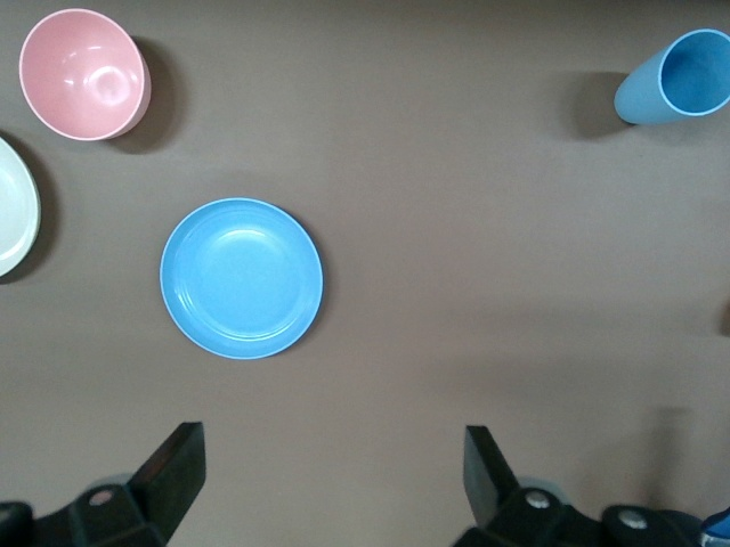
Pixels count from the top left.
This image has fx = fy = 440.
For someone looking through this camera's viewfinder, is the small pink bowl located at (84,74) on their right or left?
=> left
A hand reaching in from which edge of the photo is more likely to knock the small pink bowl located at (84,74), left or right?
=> left
